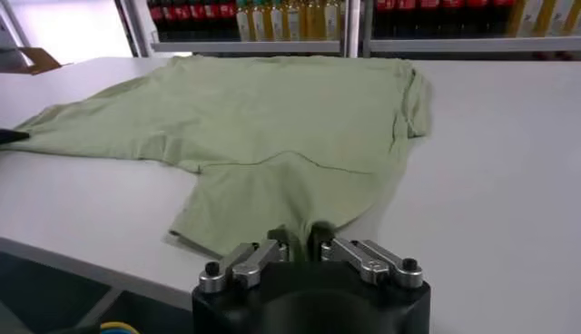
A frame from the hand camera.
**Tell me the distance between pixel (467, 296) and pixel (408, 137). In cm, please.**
21

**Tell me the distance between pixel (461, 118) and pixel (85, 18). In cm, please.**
265

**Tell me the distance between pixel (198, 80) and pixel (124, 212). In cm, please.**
38

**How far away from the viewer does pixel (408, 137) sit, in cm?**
35

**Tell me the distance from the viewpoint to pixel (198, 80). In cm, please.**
58

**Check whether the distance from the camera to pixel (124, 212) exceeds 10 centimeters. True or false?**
True.

